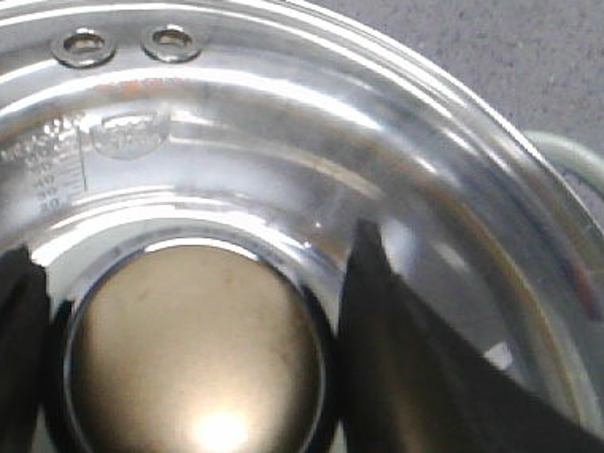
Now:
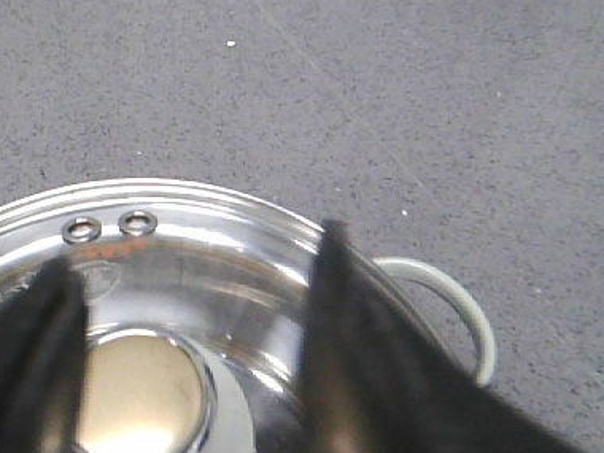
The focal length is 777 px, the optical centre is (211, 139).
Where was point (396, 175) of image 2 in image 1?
[492, 32]
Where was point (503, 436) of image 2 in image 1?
on the gripper
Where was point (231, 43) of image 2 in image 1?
out of view
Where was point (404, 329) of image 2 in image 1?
on the gripper
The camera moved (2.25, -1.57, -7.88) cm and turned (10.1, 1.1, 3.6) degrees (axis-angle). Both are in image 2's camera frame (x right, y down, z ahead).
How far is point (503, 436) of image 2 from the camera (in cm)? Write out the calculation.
In image 1: it moves with the camera, so can't triangulate
Depth ≈ 7.5 cm
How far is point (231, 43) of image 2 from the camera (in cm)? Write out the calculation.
In image 1: out of view, so can't triangulate
Depth ≈ 61.5 cm
